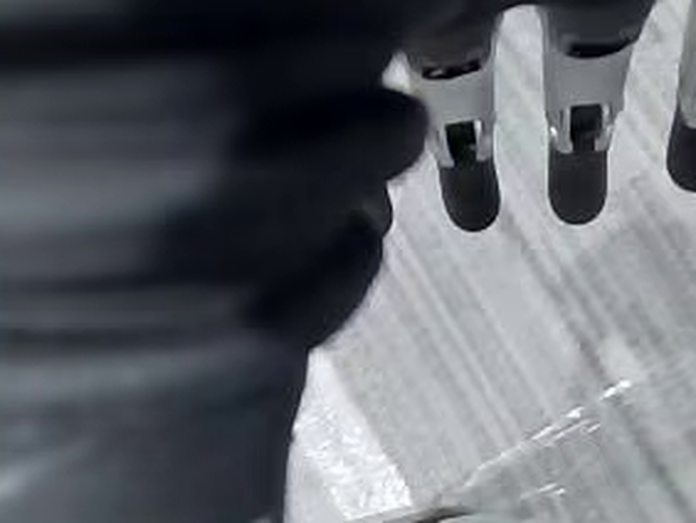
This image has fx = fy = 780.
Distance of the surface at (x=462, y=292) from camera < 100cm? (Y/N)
Y
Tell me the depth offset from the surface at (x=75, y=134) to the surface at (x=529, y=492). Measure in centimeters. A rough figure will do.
about 56cm
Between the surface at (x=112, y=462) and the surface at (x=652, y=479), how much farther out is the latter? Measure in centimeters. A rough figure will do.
about 52cm
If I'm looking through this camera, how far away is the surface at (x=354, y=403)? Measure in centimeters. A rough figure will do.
about 66cm
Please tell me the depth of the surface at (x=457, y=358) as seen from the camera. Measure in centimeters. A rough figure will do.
about 63cm
